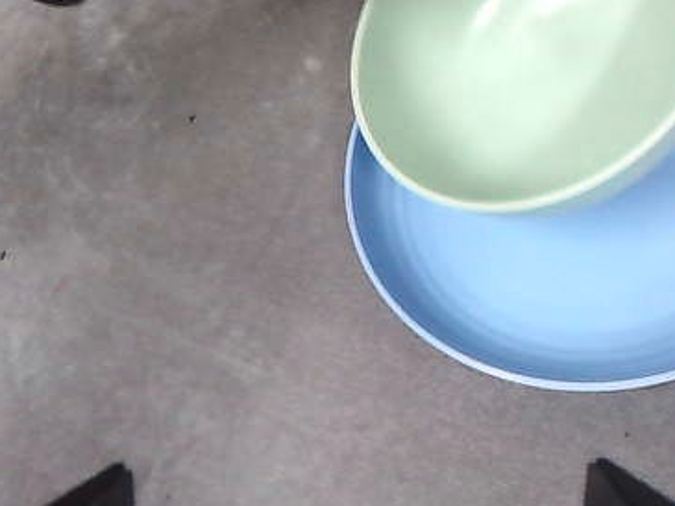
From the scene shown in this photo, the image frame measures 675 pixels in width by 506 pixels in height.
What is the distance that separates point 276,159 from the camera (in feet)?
1.346

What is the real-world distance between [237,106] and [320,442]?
0.181 metres

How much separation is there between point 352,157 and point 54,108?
19.7 cm

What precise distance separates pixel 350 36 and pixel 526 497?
0.241 m

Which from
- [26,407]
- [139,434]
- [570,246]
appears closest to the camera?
[570,246]

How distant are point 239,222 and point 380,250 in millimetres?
82

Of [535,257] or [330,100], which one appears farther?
[330,100]

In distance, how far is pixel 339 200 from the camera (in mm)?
390

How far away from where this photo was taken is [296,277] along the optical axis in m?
0.381

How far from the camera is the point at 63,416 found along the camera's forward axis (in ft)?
1.285

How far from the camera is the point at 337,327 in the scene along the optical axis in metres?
0.365

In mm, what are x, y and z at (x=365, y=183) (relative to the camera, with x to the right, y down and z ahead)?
(12, -30, 367)

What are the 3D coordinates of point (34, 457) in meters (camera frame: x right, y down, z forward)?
(-0.140, 0.095, 0.388)

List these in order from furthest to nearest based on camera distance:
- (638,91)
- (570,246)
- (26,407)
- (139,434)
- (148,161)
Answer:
1. (148,161)
2. (26,407)
3. (139,434)
4. (570,246)
5. (638,91)

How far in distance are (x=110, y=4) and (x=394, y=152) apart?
0.245m

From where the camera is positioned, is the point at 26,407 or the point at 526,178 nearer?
the point at 526,178

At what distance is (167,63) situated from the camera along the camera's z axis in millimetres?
457

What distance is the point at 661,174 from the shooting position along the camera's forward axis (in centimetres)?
34.0

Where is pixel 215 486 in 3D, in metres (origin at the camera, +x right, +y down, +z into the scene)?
(-0.052, 0.100, 0.354)

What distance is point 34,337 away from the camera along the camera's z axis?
414mm

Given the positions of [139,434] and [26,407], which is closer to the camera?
[139,434]

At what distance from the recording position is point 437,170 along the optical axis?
33.2 cm

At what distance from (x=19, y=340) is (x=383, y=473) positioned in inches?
7.88
